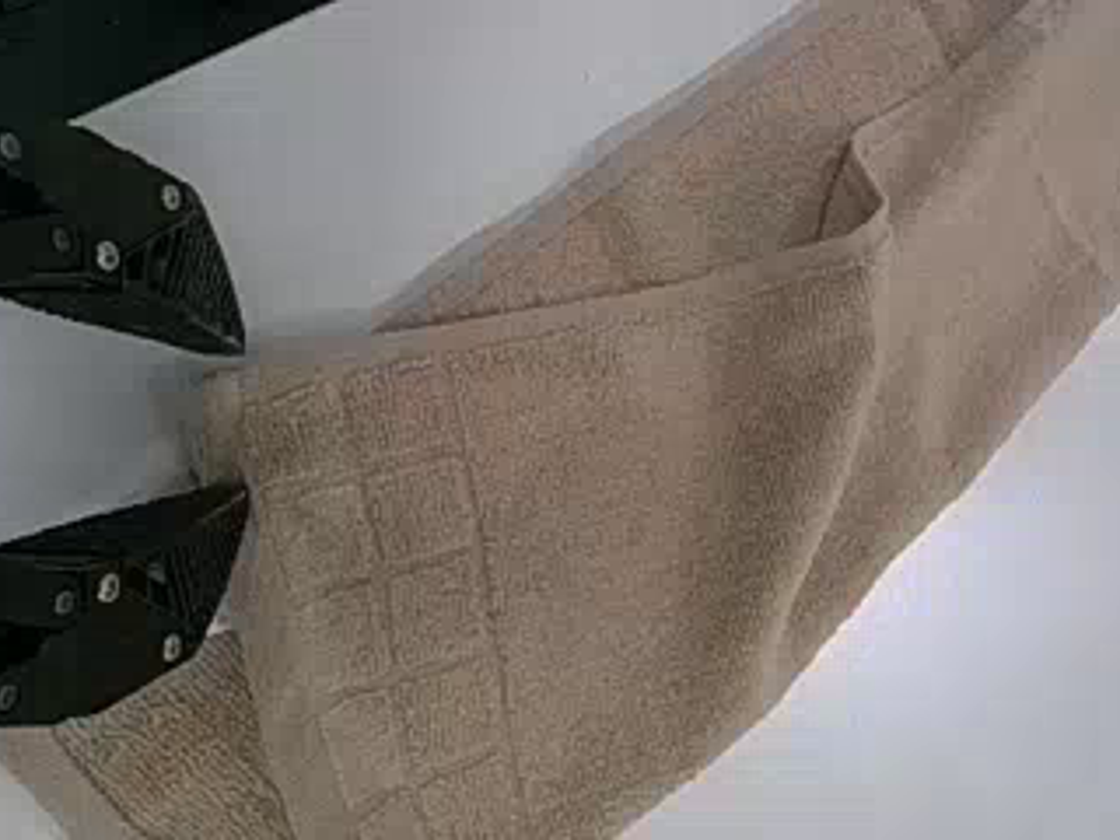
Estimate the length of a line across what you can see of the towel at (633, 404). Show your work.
Actual size ≈ 18.4 cm
Edge pixels: (518, 220), (800, 671)
Apparent size = √((800 - 518)² + (671 - 220)²) = 532 px
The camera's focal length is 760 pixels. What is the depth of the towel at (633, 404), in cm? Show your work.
Distance from the camera = focal length × actual size / apparent size = 760 × 18.4 / 532 = 26.3 cm
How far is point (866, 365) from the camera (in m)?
0.254
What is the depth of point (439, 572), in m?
0.220
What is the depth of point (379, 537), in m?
0.211
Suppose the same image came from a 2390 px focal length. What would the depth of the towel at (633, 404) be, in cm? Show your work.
Distance from the camera = focal length × actual size / apparent size = 2390 × 18.4 / 532 = 82.7 cm
